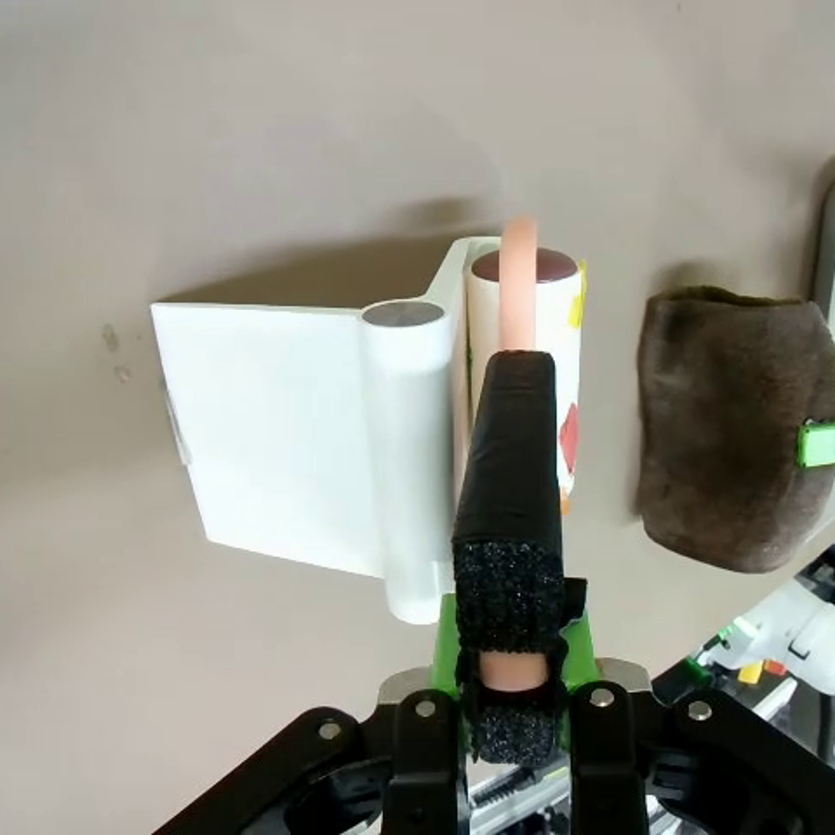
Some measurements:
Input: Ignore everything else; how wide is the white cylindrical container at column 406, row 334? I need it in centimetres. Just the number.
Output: 2.3
